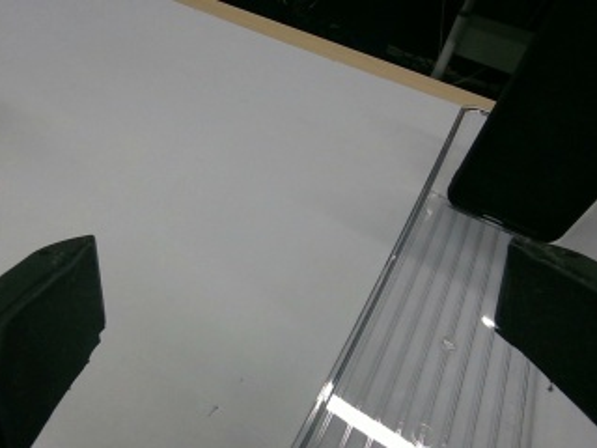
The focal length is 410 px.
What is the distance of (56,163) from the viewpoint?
10.80 inches

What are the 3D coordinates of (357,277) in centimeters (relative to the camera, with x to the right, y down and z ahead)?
(3.5, 3.2, 25.2)

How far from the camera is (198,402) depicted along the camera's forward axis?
7.26 inches

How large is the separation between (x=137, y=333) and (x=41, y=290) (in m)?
0.154

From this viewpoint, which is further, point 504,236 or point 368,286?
point 504,236

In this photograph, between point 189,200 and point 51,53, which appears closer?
point 189,200

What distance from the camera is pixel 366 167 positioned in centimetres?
33.1

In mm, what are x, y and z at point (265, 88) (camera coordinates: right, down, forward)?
(-32, -132, 392)

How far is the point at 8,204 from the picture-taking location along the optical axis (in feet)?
0.793

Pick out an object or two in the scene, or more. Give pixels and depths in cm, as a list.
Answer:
- ribbed tray (428, 355): 22.2 cm
- phone (558, 140): 25.1 cm

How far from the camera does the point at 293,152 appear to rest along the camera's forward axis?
0.329 metres

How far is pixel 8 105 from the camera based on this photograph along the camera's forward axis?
30.9 cm

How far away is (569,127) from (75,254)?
0.269 m

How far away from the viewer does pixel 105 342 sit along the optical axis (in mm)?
194

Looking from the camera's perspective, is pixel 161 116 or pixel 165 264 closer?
pixel 165 264

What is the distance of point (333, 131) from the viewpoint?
359 mm

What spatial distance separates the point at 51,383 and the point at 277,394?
0.475 ft

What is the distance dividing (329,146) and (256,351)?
19.3 centimetres
